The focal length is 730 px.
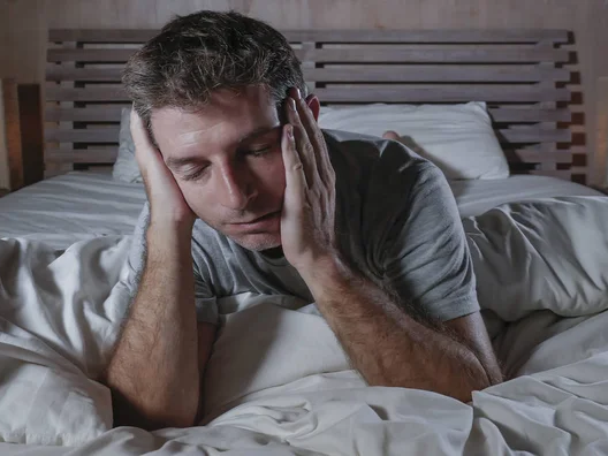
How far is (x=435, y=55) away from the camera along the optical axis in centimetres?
333

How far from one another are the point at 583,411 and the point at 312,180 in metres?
0.50

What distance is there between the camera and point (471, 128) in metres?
3.07

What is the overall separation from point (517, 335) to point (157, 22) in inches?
104

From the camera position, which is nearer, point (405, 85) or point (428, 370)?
point (428, 370)

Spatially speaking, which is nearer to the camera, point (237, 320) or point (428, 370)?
point (428, 370)

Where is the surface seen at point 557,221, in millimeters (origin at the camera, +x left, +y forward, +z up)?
(-488, 1401, 12)

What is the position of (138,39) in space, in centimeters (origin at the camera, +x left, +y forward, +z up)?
(76, 335, 87)

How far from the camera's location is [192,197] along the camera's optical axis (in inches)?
44.0

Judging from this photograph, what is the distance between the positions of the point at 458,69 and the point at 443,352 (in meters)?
2.56

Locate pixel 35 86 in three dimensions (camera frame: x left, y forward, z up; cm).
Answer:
(131, 353, 69)

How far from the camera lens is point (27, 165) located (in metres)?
3.58

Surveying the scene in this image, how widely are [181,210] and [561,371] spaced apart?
604 millimetres

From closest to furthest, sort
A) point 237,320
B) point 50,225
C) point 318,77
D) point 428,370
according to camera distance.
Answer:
point 428,370 → point 237,320 → point 50,225 → point 318,77

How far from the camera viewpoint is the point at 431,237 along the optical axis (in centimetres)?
113

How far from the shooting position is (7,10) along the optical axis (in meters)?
3.44

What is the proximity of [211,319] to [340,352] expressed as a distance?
25cm

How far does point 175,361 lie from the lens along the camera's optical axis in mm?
1051

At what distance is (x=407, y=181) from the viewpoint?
119 centimetres

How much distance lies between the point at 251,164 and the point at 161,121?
0.51 ft

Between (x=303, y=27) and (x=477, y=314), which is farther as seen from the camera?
(x=303, y=27)

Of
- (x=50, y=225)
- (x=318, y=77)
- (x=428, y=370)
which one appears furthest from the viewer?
(x=318, y=77)

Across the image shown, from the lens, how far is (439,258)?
43.7 inches
